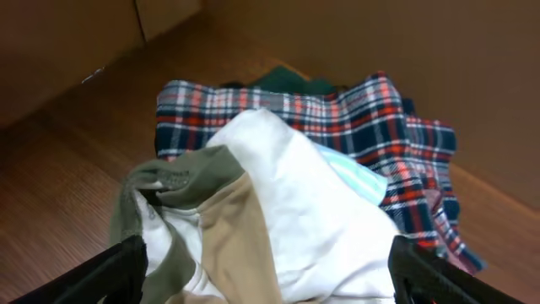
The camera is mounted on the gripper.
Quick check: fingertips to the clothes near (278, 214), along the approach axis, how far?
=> 0.047 meters
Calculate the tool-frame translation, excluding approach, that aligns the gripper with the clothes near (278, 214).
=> Right: 0.005 meters; down: 0.022 meters
